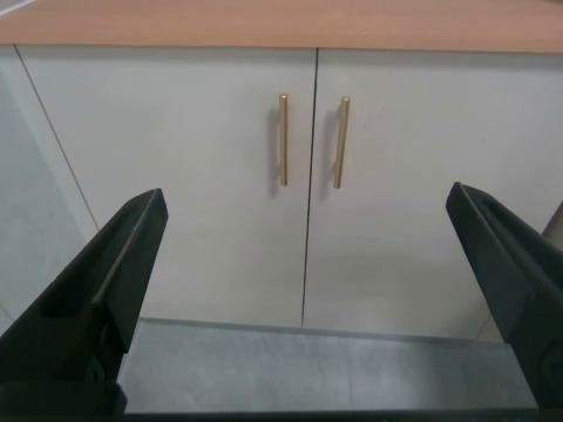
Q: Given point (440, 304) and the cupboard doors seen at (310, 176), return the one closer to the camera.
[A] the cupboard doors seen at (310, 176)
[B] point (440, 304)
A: A
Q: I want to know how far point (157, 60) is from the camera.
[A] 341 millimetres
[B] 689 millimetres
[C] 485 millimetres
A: C
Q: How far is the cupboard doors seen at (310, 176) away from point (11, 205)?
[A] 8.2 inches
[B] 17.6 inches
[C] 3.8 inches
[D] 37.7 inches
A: B
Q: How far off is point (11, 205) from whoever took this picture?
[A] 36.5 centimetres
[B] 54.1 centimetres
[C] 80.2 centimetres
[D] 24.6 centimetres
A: B
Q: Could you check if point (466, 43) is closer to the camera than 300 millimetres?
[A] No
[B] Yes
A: A
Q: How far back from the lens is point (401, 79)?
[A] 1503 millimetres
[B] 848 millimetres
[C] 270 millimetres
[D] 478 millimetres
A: D
